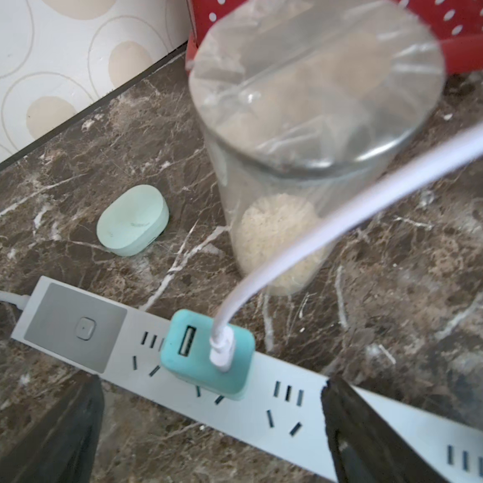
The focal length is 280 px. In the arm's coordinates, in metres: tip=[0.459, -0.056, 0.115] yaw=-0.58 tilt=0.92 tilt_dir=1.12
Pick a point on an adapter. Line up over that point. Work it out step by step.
Adapter: pixel (202, 353)
Spot straight below the gripper: (223, 386)
Offset right in the picture ≈ -0.008 m
Offset up in the picture ≈ 0.013 m
Picture right, in the arm's axes = (cos(yaw), sin(yaw)) = (cos(-0.58), sin(-0.58)) = (0.836, -0.548)
Picture up, in the arm's axes = (-sin(yaw), cos(yaw)) = (0.548, 0.836)
Move = offset right × picture right + offset up × picture up = -0.008 × (0.836, -0.548) + 0.013 × (0.548, 0.836) = (0.000, 0.015) m
New position = tip + move = (0.459, -0.056) + (0.000, 0.015) = (0.459, -0.041) m
Length of the move = √(0.000² + 0.015²) = 0.015 m
Lined up already (within 0.02 m)? 0.015 < 0.02, so yes
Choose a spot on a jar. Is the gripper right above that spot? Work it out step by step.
Jar: pixel (291, 154)
Spot straight below the gripper: (223, 386)
Offset right in the picture ≈ 0.029 m
Offset up in the picture ≈ 0.050 m
Picture right, in the arm's axes = (cos(yaw), sin(yaw)) = (cos(-0.58), sin(-0.58)) = (0.836, -0.548)
Picture up, in the arm's axes = (-sin(yaw), cos(yaw)) = (0.548, 0.836)
Move = offset right × picture right + offset up × picture up = 0.029 × (0.836, -0.548) + 0.050 × (0.548, 0.836) = (0.052, 0.026) m
New position = tip + move = (0.459, -0.056) + (0.052, 0.026) = (0.511, -0.030) m
Length of the move = √(0.052² + 0.026²) = 0.058 m
Lined up (within 0.02 m)? 0.058 ≥ 0.02, so no
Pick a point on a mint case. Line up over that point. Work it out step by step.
Mint case: pixel (133, 219)
Spot straight below the gripper: (223, 386)
Offset right in the picture ≈ -0.074 m
Offset up in the picture ≈ 0.108 m
Picture right, in the arm's axes = (cos(yaw), sin(yaw)) = (cos(-0.58), sin(-0.58)) = (0.836, -0.548)
Picture up, in the arm's axes = (-sin(yaw), cos(yaw)) = (0.548, 0.836)
Move = offset right × picture right + offset up × picture up = -0.074 × (0.836, -0.548) + 0.108 × (0.548, 0.836) = (-0.003, 0.131) m
New position = tip + move = (0.459, -0.056) + (-0.003, 0.131) = (0.456, 0.075) m
Length of the move = √((-0.003)² + 0.131²) = 0.131 m
Lined up already (within 0.02 m)? 0.131 ≥ 0.02, so no
